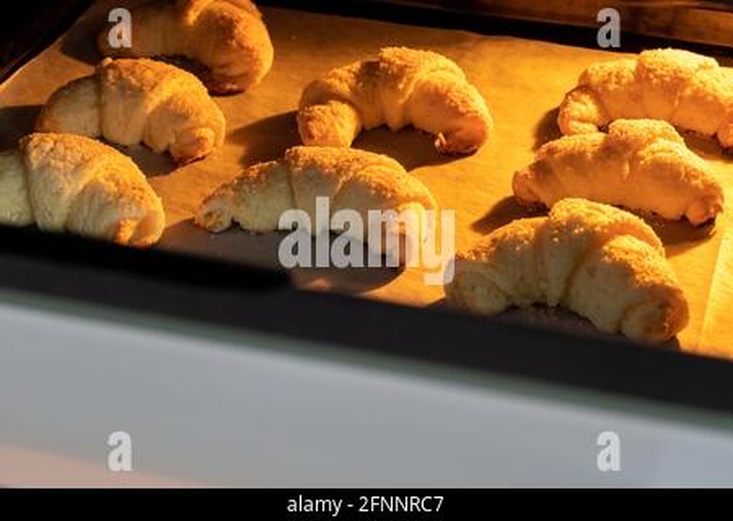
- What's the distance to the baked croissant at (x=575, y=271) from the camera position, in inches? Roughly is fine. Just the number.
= 34
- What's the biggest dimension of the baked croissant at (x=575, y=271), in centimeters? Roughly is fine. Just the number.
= 10
